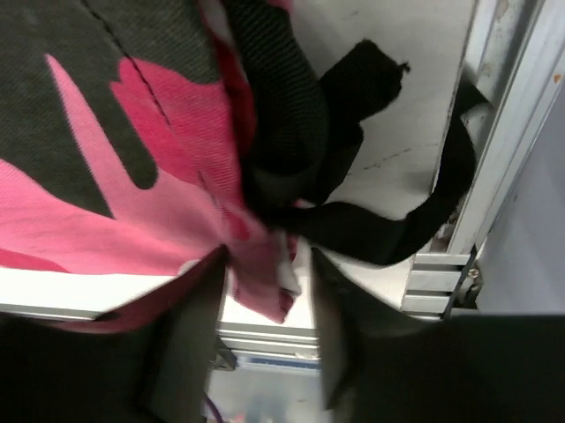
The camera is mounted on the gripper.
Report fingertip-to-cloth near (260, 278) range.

16 mm

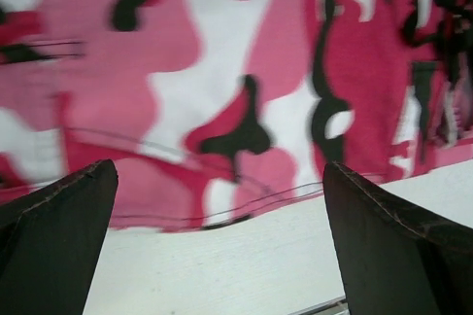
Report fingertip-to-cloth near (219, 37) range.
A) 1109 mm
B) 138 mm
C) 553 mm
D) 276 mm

B

